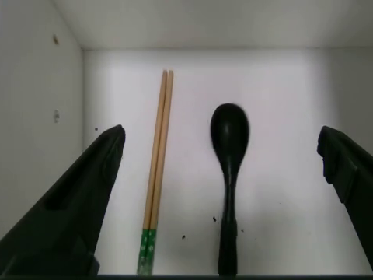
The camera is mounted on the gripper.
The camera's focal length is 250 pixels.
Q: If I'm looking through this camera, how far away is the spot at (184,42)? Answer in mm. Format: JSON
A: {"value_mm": 273}
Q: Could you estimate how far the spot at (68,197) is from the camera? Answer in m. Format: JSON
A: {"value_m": 0.08}
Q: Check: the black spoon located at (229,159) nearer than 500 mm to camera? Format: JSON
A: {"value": true}
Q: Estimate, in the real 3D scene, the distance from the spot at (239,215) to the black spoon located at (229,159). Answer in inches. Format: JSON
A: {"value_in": 2}
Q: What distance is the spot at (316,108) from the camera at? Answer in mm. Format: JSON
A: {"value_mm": 280}
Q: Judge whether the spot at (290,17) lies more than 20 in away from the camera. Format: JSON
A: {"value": false}
